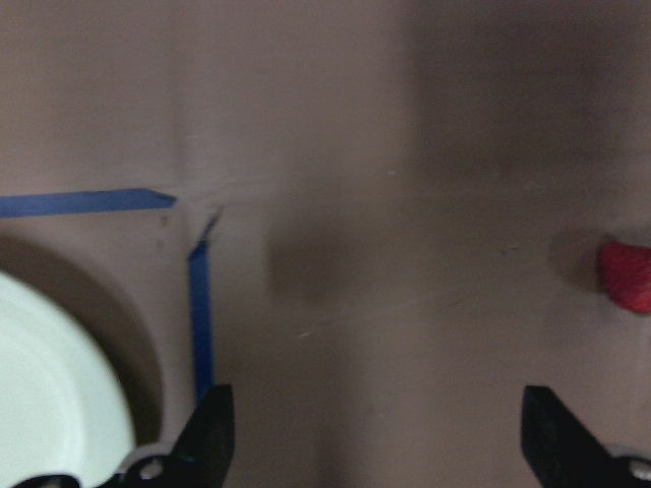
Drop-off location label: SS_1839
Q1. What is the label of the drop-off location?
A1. The drop-off location label is SS_1839.

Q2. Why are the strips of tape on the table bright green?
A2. The strips of tape are not green; they are blue.

Q3. How far away from the viewer does the spot at (558, 197) sit? Round it.
A3. 9 inches

Q4. How far away does the berry at pixel (627, 275) sit from the point where this was shot? Round it.
A4. 9 inches

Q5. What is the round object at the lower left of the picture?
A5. It is a white plate, only partly in view.

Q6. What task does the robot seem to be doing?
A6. It seems to be a pick-and-place task, perhaps moving the small red object onto the plate.

